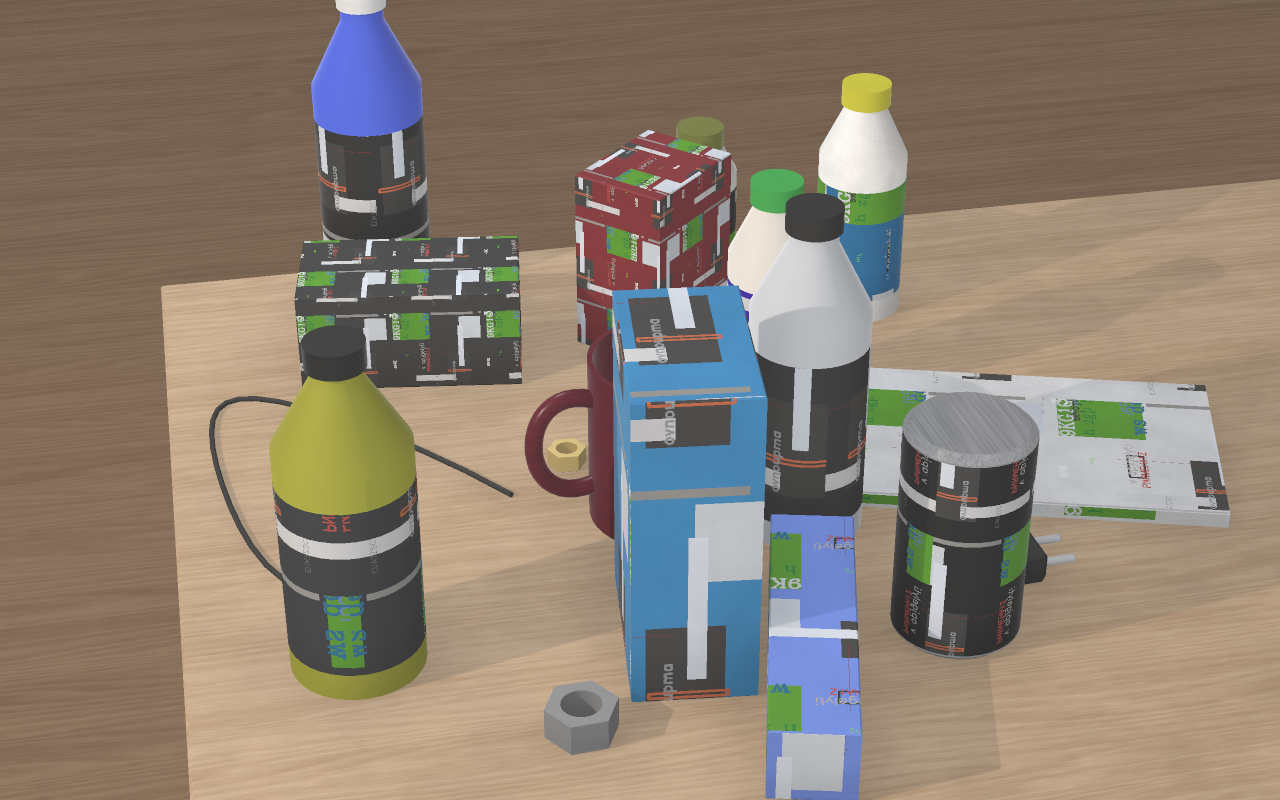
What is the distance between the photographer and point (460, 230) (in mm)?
3439

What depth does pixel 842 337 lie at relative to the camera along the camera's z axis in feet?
3.86

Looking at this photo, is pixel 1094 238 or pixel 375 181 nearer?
pixel 375 181

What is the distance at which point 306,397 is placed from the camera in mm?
1074

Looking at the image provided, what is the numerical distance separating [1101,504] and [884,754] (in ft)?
0.79

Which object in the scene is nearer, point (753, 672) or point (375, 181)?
point (753, 672)

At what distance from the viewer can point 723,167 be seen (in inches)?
55.09

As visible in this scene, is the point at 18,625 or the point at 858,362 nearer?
the point at 858,362

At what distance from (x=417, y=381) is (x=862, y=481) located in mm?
295

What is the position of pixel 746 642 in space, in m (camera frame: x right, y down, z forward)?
(0.052, 0.117, 1.119)

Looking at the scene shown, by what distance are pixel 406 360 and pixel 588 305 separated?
119 mm

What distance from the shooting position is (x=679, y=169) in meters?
1.38

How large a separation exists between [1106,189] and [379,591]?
261.9 cm

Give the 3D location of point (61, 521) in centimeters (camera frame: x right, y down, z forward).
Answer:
(-69.6, 14.6, 278.5)

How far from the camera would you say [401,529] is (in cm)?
110.0

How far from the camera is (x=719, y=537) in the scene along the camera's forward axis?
3.563 ft

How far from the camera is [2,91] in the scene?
387.8 centimetres
